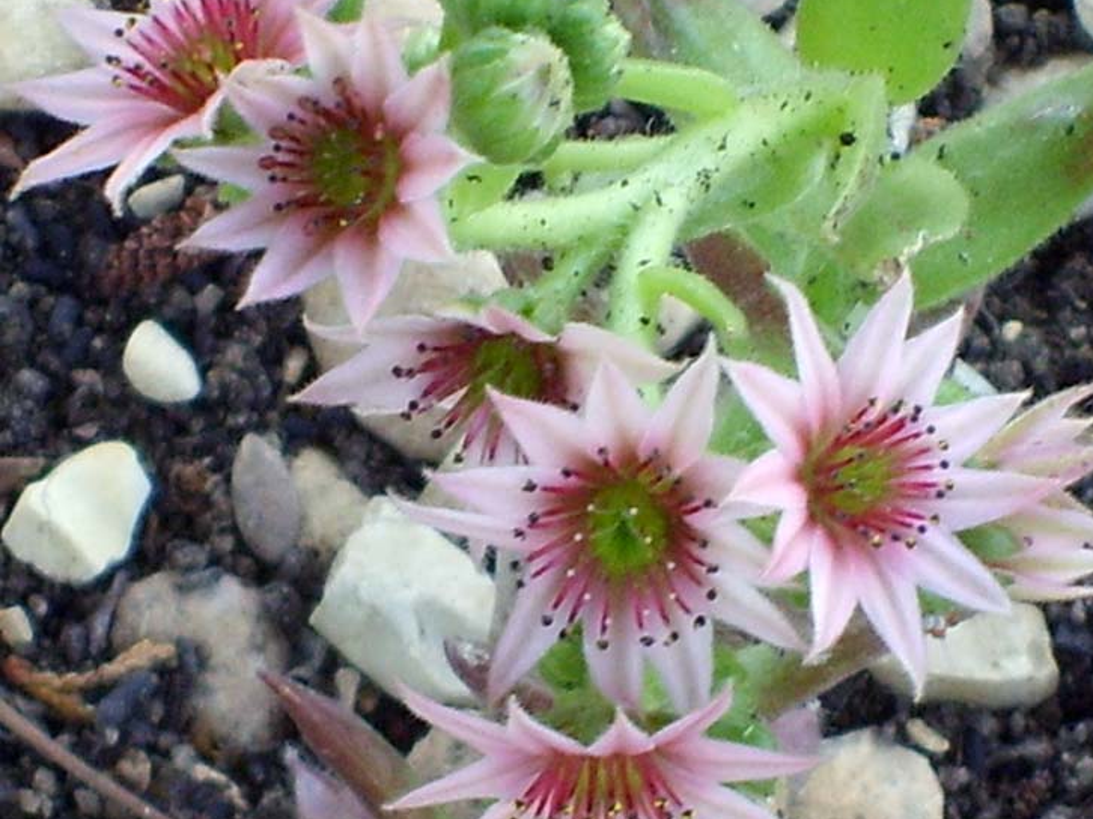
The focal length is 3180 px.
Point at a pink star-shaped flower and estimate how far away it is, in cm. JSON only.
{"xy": [878, 474], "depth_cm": 17.0}
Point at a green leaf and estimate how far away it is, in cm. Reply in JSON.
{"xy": [1036, 161], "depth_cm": 20.1}
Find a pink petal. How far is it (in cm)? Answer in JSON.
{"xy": [810, 356], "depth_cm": 16.4}
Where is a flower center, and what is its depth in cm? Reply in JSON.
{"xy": [602, 801], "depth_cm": 17.0}
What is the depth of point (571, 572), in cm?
16.8
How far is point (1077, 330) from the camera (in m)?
0.240
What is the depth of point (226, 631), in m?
0.224
